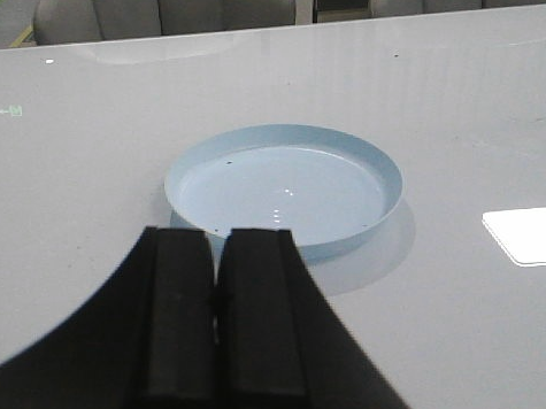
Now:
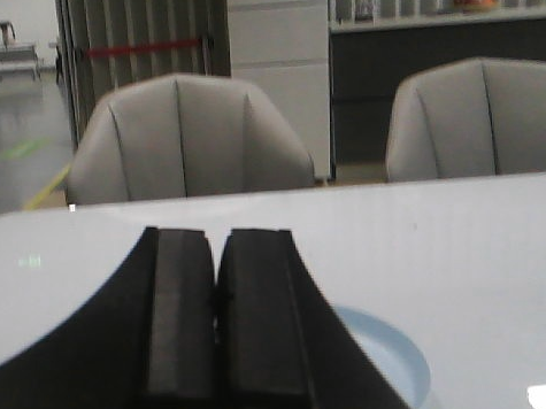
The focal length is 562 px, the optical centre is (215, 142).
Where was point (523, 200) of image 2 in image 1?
[508, 31]
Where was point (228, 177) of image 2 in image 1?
[205, 17]
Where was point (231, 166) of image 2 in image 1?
[209, 4]
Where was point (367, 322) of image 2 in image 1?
[341, 140]
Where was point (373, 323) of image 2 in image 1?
[347, 144]
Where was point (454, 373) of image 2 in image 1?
[424, 187]
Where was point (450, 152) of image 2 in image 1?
out of view
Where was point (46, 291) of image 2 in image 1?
[18, 123]
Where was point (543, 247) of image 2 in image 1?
[523, 74]
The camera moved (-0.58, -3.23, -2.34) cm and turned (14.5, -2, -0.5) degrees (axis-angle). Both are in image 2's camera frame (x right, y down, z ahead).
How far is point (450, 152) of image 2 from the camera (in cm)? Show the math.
In image 1: out of view, so can't triangulate
Depth by eye ≈ 107.3 cm
